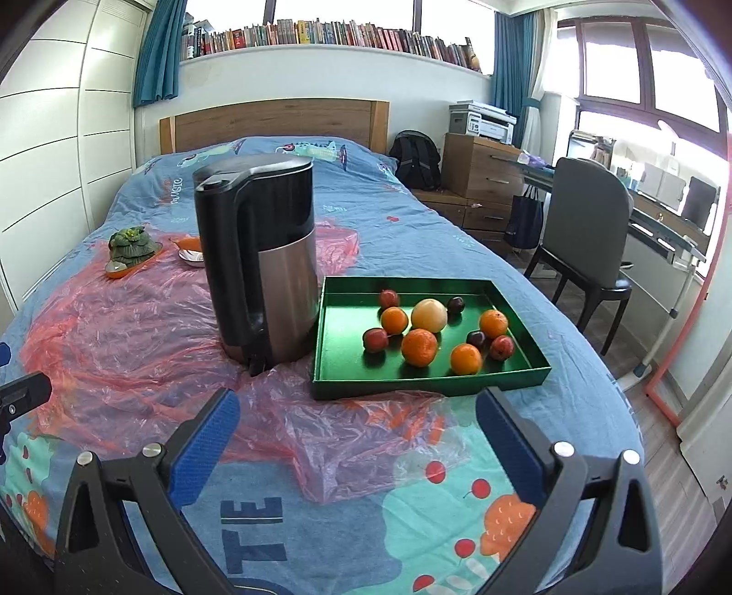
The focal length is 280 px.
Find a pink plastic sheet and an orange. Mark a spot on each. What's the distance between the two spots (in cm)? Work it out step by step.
Pink plastic sheet: at (131, 354), depth ≈ 30.9 cm
Orange: at (417, 343), depth ≈ 32.5 cm
Offset in the image plane ≈ 40.3 cm
Depth offset = 32.5 − 30.9 = 1.6 cm
Straight-line distance = √(offset in the image plane² + depth offset²) = √(40.3² + 1.6²) = 40.3 cm
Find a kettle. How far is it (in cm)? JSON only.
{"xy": [255, 218], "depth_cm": 23.2}
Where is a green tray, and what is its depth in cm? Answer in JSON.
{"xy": [344, 370], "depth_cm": 33.3}
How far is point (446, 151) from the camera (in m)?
1.739
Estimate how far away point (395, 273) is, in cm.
52.8
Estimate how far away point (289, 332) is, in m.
0.325
